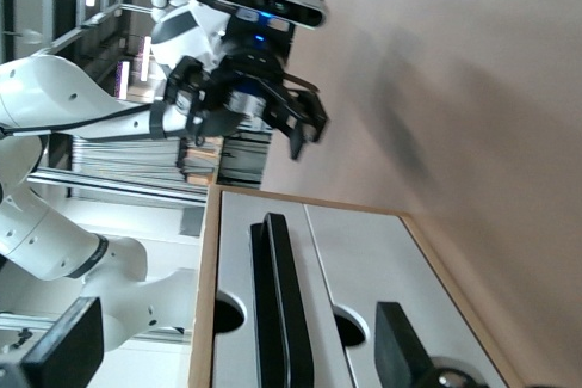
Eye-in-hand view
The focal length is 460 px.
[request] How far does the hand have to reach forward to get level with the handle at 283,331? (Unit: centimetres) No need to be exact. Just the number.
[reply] 7
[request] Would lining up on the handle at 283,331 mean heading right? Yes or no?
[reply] Yes.
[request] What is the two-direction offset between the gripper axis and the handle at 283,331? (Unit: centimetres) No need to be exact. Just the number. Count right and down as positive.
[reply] [2, 5]
